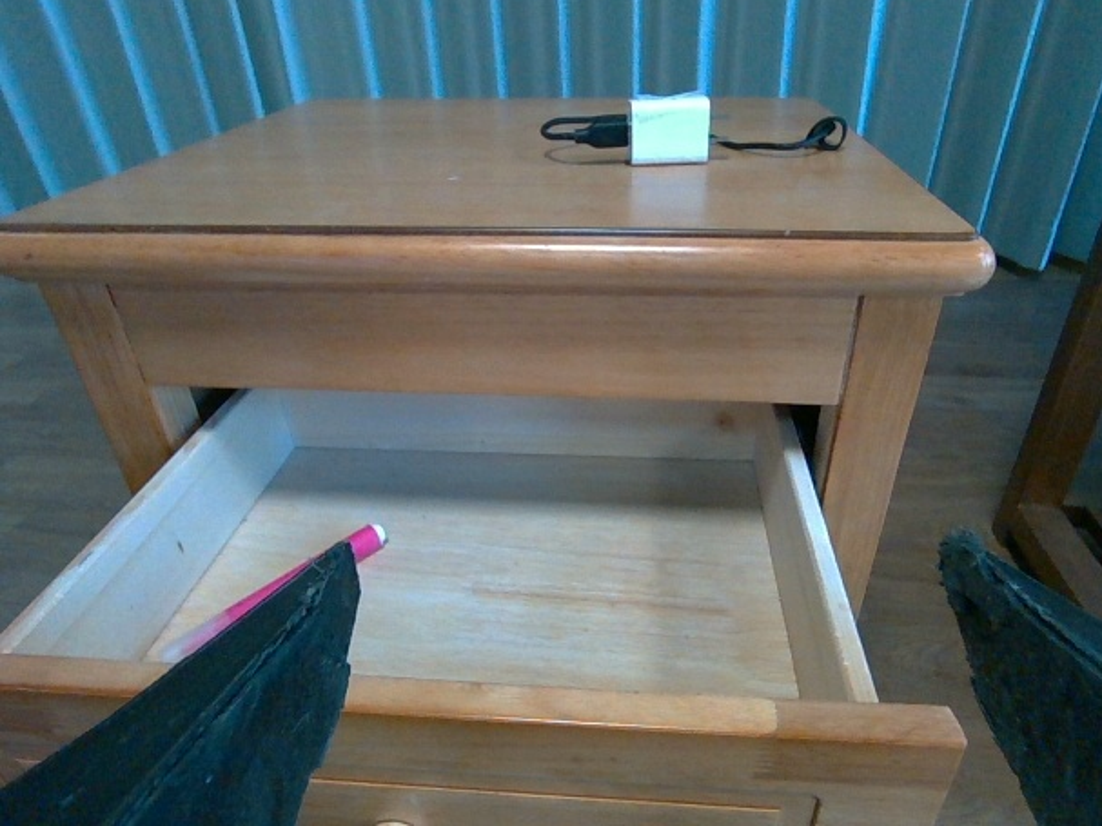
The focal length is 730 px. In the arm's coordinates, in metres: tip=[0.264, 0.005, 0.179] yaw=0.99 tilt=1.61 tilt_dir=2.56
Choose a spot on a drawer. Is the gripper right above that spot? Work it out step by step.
Drawer: at (808, 563)
Where the gripper would land: below the image
Error right in the image ≈ 0.092 m
Error up in the image ≈ 0.187 m
Image right, in the arm's axes = (cos(yaw), sin(yaw)) = (cos(0.99), sin(0.99)) = (0.549, 0.836)
Image up, in the arm's axes = (-sin(yaw), cos(yaw)) = (-0.836, 0.549)
Move = error right * image right + error up * image up = 0.092 * (0.549, 0.836) + 0.187 * (-0.836, 0.549) = (-0.106, 0.180) m
Goal = tip + move = (0.264, 0.005) + (-0.106, 0.180) = (0.158, 0.185) m
Distance to move = sqrt((-0.106)^2 + 0.180^2) = 0.209 m
Lined up (within 0.02 m)? 0.209 >= 0.02, so no
